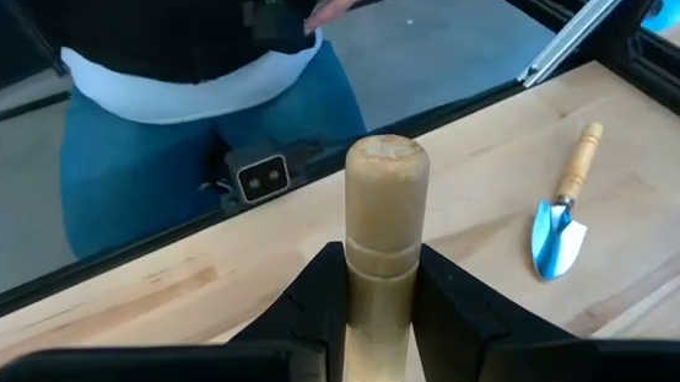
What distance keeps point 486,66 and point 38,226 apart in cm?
178.9

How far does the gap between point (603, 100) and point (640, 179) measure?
0.113 m

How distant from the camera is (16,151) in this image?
1457 millimetres

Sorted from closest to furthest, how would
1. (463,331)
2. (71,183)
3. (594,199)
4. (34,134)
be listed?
(463,331), (594,199), (71,183), (34,134)

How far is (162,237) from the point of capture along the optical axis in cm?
35.0

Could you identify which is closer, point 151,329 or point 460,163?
point 151,329

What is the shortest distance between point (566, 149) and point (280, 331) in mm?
421

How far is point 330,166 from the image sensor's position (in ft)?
1.283

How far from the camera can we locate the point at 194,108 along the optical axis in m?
0.628

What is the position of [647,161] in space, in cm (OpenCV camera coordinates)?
(30.6, -2.9, 39.0)

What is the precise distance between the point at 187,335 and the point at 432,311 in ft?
0.895

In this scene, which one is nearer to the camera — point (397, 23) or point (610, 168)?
point (610, 168)

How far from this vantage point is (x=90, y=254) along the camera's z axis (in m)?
0.343

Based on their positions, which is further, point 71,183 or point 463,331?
point 71,183

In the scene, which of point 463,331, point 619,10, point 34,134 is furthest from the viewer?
point 34,134

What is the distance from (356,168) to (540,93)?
44.3cm

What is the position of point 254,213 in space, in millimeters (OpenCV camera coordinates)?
(-78, 20, 363)

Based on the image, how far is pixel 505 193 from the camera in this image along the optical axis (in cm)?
37.0

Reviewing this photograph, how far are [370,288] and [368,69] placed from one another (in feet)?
5.682

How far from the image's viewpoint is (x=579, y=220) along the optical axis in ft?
1.156

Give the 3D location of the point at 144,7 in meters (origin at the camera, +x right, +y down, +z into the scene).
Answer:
(-0.241, -0.225, 0.485)

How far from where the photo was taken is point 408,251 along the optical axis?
8.8cm

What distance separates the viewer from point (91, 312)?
31.2cm
